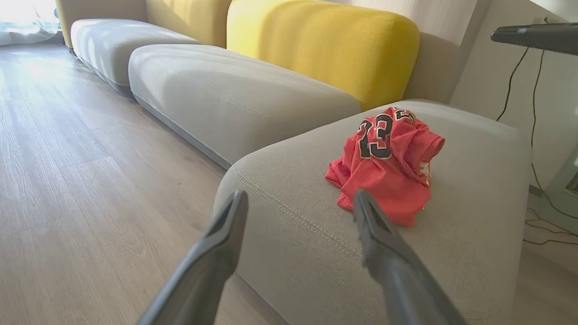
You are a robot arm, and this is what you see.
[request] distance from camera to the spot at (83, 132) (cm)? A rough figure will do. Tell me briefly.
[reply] The depth of the spot at (83, 132) is 128 cm.
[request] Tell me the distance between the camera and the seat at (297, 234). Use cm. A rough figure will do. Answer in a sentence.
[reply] From the viewpoint of this photo, the seat at (297, 234) is 43 cm away.
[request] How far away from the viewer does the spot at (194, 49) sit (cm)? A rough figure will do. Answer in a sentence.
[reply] The range from the camera to the spot at (194, 49) is 142 cm.
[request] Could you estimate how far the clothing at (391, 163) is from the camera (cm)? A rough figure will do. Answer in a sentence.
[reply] The z-distance from the camera to the clothing at (391, 163) is 42 cm.
